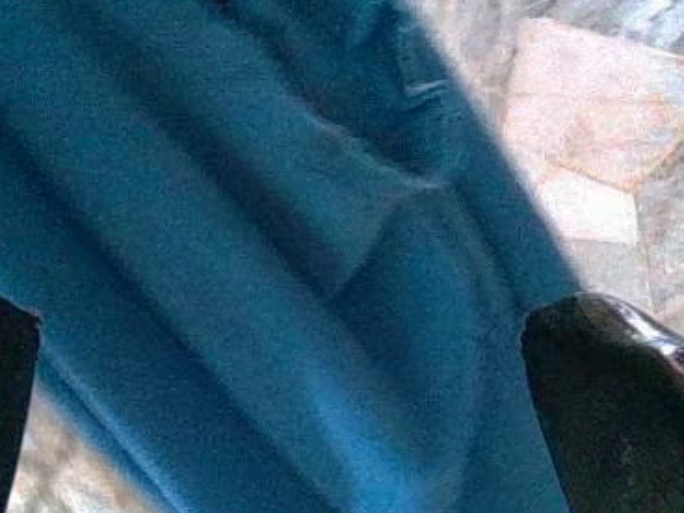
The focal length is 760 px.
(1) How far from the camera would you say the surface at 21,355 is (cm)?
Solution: 9.1 cm
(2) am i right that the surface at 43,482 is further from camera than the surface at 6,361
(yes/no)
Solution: yes
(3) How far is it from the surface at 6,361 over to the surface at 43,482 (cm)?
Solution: 107.2 cm
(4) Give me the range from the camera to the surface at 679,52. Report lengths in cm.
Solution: 100.5 cm
